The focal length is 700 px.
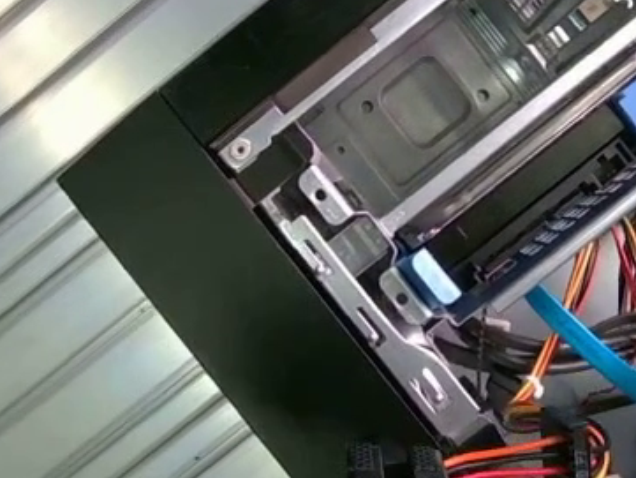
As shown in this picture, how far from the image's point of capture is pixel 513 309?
0.341 m

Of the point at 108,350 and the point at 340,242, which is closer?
the point at 340,242

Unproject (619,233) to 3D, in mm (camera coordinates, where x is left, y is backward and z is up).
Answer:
(-125, -282, 2)

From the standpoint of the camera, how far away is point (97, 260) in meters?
0.364

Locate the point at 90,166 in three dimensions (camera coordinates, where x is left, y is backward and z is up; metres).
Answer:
(0.058, -0.179, 0.019)

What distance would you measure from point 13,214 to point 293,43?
0.247m

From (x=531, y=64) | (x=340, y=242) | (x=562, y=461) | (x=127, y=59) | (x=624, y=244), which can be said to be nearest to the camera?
(x=562, y=461)

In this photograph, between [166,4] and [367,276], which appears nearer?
[367,276]

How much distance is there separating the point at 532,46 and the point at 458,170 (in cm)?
16.6

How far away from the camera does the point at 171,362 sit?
0.363 metres

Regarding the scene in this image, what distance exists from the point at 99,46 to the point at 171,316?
224mm

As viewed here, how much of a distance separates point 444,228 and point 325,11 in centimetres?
6.7

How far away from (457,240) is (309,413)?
62mm

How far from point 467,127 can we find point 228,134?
189mm

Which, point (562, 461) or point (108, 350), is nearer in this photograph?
point (562, 461)

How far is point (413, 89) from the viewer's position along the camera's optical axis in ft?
1.116

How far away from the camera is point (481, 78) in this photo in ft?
1.104

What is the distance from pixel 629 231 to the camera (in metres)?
0.279

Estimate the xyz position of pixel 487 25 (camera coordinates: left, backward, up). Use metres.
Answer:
(-0.083, -0.334, 0.105)

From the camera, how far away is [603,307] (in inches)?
12.98

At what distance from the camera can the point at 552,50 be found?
310 millimetres

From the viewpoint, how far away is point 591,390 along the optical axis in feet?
1.116

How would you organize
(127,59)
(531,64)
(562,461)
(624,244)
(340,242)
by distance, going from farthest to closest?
(127,59), (531,64), (624,244), (340,242), (562,461)
